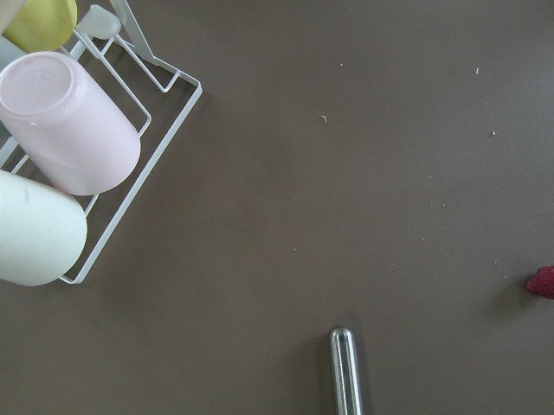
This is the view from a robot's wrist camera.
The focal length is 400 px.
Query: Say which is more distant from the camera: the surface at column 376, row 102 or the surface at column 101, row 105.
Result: The surface at column 376, row 102
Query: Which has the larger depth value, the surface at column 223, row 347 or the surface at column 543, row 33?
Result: The surface at column 543, row 33
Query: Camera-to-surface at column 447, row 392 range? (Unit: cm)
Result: 37.2cm
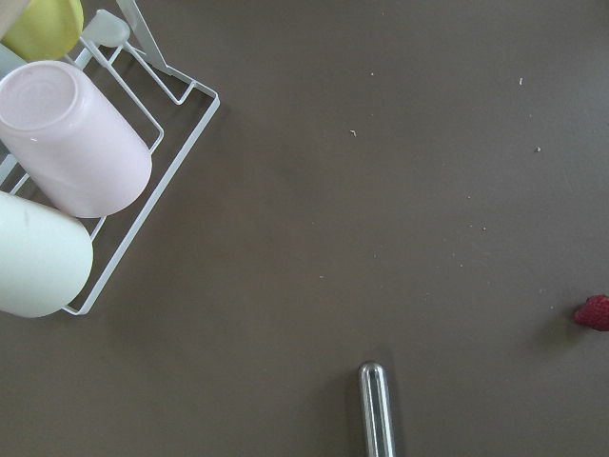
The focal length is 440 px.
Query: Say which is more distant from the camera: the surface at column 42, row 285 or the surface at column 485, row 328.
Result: The surface at column 485, row 328
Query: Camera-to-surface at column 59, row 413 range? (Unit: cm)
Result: 36.2cm
